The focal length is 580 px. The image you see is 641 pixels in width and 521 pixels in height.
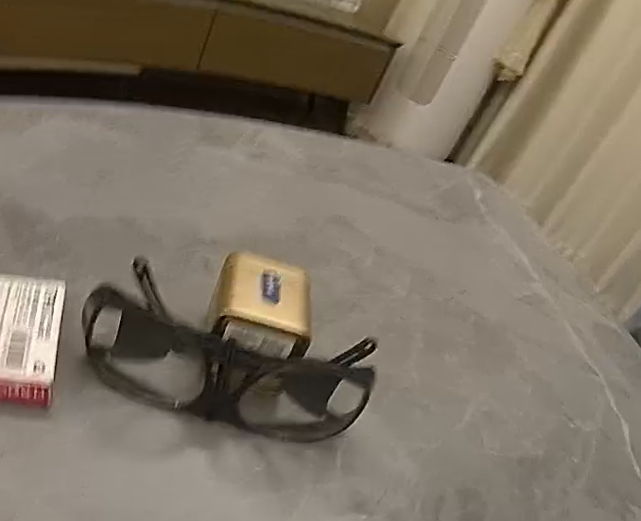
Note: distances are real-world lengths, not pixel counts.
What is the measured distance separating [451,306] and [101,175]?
283mm

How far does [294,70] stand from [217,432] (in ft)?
4.962

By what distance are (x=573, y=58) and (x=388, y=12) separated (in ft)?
2.180

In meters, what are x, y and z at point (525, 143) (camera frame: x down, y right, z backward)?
(-0.434, 0.705, -1.922)

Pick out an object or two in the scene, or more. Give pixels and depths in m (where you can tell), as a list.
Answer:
- grey worktop (471,424): 0.344 m
- black glasses (230,381)
- red-and-white packet (22,353): 0.234 m
- gold case (268,310): 0.274 m

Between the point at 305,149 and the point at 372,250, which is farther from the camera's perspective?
the point at 305,149

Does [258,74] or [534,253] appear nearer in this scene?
[534,253]

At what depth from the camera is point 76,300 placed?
0.970ft

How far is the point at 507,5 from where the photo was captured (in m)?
1.655

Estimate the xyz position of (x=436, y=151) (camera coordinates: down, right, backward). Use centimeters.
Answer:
(-39.2, 40.3, -200.0)

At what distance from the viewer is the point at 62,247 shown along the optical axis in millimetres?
327

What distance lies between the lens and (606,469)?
0.371 m

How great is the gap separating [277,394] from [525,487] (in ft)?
0.538

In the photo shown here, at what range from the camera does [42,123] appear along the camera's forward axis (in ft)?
1.445

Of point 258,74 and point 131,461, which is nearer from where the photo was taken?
point 131,461

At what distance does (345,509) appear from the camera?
0.255 m

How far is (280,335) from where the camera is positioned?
10.66 inches

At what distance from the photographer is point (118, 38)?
1.331 meters
